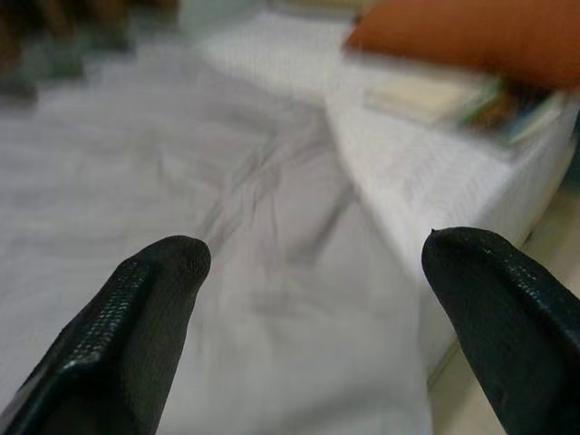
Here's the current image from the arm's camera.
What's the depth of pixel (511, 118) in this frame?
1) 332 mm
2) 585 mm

2)

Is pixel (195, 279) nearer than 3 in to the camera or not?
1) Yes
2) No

2)

